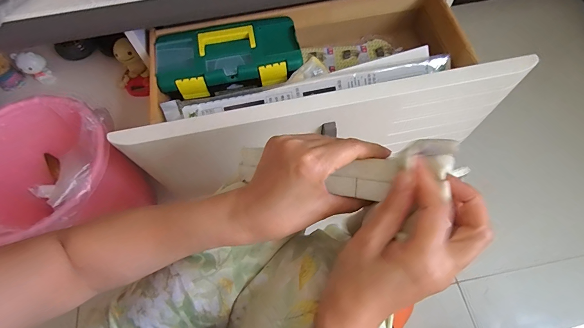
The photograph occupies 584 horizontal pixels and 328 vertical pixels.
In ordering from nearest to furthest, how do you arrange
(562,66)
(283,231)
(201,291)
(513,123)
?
(283,231), (201,291), (562,66), (513,123)

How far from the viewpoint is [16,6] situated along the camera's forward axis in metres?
0.427

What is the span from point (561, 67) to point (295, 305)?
3.992ft

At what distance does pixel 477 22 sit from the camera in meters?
1.083

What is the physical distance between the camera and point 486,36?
108.9 centimetres

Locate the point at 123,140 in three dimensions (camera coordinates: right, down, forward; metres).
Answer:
(-0.224, -0.031, 0.418)

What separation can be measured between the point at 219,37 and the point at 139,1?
0.477 feet

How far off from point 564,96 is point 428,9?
0.763 m

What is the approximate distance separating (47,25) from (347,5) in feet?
1.630

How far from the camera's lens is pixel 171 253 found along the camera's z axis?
29.8 cm

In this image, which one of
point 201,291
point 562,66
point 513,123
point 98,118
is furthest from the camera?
point 513,123

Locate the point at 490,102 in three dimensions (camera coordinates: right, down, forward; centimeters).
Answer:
(31.4, -9.8, 49.7)

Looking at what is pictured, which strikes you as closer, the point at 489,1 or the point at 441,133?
the point at 441,133

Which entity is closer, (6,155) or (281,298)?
(281,298)

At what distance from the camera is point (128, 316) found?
0.361 metres

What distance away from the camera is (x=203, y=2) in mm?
465

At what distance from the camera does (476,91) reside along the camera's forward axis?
1.491 feet

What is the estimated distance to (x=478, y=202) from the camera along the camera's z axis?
21.6 centimetres

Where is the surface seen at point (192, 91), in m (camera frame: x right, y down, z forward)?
(-0.173, -0.127, 0.545)

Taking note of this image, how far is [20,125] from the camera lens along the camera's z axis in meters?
0.561

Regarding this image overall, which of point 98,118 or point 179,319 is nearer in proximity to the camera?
point 179,319

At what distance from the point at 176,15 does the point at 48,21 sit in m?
0.173

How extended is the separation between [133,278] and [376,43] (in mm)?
600
